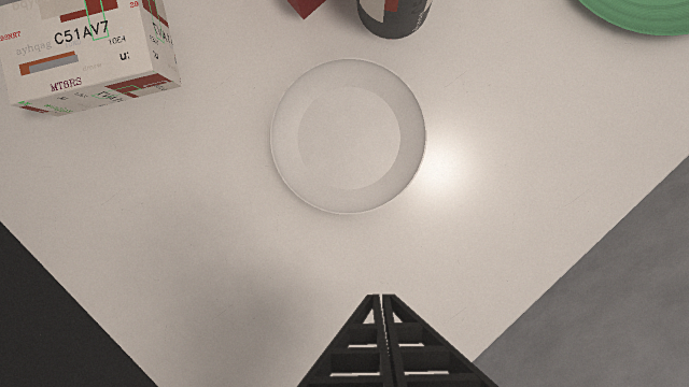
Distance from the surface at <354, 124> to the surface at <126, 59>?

0.198 m

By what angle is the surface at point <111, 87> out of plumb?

0°

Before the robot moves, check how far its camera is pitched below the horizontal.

87°

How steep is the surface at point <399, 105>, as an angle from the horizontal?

24°

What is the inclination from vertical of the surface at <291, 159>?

65°

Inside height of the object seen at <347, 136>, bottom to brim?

0.015 m

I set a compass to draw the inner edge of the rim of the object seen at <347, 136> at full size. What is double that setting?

0.137 m

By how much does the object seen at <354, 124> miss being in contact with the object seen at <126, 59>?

0.096 m

